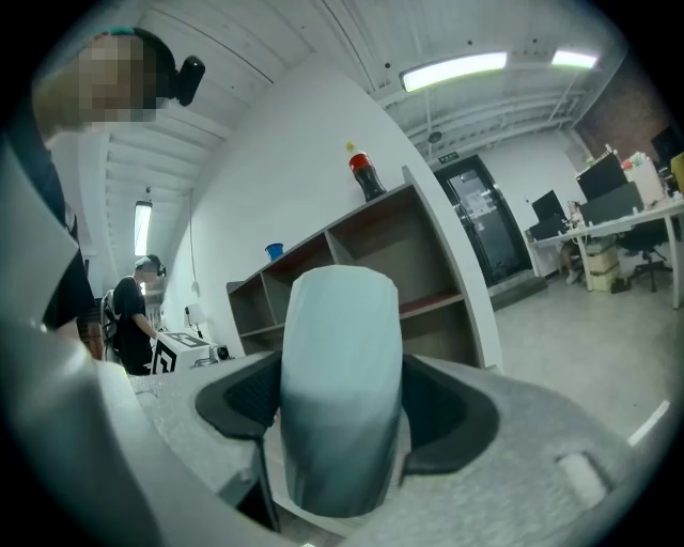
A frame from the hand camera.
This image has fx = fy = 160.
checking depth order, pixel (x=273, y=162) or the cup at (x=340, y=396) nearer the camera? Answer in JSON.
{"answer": "cup at (x=340, y=396)"}

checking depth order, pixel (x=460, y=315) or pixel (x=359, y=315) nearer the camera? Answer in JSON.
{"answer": "pixel (x=359, y=315)"}

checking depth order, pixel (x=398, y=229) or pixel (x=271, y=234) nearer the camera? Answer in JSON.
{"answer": "pixel (x=398, y=229)"}

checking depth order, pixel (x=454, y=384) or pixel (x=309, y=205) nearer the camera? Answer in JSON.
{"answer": "pixel (x=454, y=384)"}

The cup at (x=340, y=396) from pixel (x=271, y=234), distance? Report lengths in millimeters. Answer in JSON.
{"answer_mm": 774}

